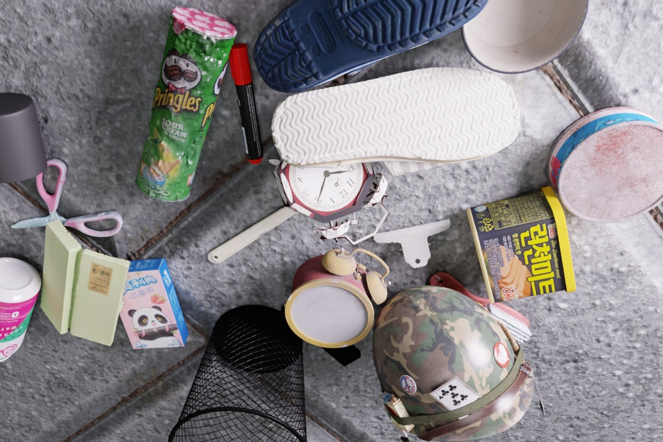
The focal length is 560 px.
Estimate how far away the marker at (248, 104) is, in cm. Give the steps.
Opposite edges: (236, 43), (255, 164)
Real span across the view ~ 14.6 cm
Span in pixels = sqrt((255 - 236)**2 + (164 - 43)**2) = 122 px
Distance from the camera = focal length * real span / span in pixels = 560 * 14.6 / 122 = 67.0 cm
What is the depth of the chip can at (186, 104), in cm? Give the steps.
Opposite edges: (207, 12), (164, 201)
Real span across the view ~ 22.6 cm
Span in pixels = sqrt((207 - 164)**2 + (201 - 12)**2) = 194 px
Distance from the camera = focal length * real span / span in pixels = 560 * 22.6 / 194 = 65.2 cm
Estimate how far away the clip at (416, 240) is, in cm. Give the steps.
Opposite edges: (373, 238), (450, 223)
Real span across the view ~ 10.6 cm
Span in pixels = sqrt((450 - 373)**2 + (238 - 223)**2) = 78 px
Distance from the camera = focal length * real span / span in pixels = 560 * 10.6 / 78 = 76.1 cm
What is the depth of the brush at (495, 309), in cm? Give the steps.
Opposite edges: (434, 273), (531, 335)
Real span across the view ~ 16.3 cm
Span in pixels = sqrt((531 - 434)**2 + (335 - 273)**2) = 115 px
Distance from the camera = focal length * real span / span in pixels = 560 * 16.3 / 115 = 79.4 cm
